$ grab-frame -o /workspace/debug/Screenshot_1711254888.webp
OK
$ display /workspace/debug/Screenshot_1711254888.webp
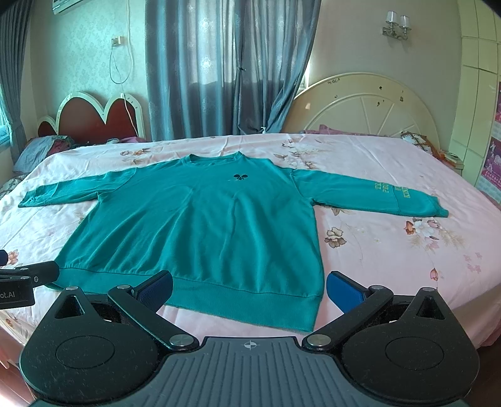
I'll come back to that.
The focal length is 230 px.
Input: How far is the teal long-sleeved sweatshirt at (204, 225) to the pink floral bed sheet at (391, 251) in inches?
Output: about 13.7 in
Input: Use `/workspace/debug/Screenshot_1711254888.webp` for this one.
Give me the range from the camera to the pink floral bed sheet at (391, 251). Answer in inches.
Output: about 14.2 in
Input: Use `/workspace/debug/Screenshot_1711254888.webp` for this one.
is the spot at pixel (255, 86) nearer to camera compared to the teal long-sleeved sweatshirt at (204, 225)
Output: no
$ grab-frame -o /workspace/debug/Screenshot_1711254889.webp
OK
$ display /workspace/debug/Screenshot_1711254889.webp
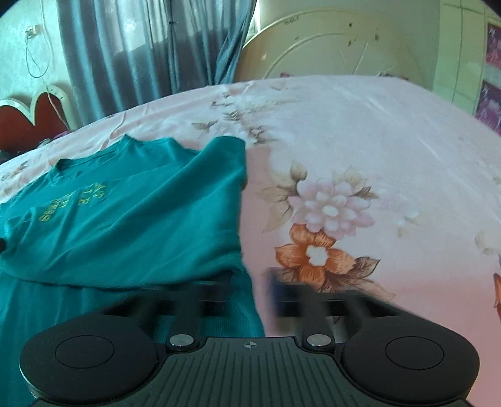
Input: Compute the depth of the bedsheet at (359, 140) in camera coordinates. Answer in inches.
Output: about 11.4 in
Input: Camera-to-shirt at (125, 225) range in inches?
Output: about 7.7 in
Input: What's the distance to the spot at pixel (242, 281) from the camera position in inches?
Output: about 5.7 in
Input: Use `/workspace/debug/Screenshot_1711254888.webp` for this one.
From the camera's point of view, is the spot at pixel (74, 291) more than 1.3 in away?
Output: yes
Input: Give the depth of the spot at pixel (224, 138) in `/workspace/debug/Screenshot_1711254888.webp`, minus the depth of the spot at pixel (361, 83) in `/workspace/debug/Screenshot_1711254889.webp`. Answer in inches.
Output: 13.4 in
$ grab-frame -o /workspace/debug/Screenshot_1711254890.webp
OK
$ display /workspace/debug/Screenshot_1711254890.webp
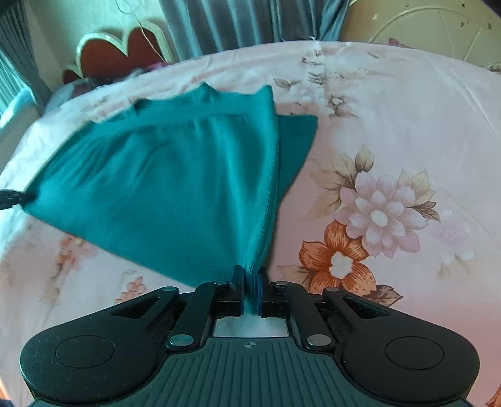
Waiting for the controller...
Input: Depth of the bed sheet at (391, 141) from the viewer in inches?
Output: about 8.2 in
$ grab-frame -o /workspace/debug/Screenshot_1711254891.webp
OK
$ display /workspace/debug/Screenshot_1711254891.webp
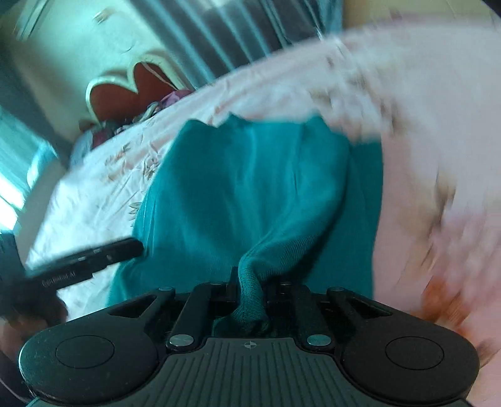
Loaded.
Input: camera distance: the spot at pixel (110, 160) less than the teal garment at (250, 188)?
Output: no
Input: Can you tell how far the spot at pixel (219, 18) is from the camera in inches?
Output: about 41.5 in
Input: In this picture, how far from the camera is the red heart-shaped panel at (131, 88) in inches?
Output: about 60.5 in
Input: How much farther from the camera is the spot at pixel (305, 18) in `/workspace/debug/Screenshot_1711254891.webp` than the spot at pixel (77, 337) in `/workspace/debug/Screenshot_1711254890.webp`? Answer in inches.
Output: 37.2 in
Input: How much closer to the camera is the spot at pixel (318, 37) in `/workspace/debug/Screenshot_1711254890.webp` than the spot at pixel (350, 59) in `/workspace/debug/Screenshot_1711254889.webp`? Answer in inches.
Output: 10.3 in
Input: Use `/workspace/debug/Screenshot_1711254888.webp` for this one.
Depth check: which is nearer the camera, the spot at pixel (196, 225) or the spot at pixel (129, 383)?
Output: the spot at pixel (129, 383)
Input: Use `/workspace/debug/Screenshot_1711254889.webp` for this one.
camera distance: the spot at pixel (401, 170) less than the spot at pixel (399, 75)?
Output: yes
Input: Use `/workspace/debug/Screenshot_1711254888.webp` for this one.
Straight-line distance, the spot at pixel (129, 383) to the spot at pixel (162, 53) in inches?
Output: about 80.1 in
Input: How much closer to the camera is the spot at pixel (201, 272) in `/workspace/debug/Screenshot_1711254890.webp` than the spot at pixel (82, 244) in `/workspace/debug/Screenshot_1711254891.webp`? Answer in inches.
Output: 10.4 in
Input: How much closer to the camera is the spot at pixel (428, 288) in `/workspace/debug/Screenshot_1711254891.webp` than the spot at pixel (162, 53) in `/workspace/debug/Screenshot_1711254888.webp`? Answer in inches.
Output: 51.2 in
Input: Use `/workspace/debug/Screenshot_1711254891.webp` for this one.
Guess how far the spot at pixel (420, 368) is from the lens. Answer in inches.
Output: about 1.5 in
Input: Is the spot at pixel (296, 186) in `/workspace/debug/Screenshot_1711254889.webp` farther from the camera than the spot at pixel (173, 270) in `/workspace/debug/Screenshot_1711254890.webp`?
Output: yes
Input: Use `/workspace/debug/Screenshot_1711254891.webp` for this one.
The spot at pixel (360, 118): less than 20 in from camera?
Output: yes
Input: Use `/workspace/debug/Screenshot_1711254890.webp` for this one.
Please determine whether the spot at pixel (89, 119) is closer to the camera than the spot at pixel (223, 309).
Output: no
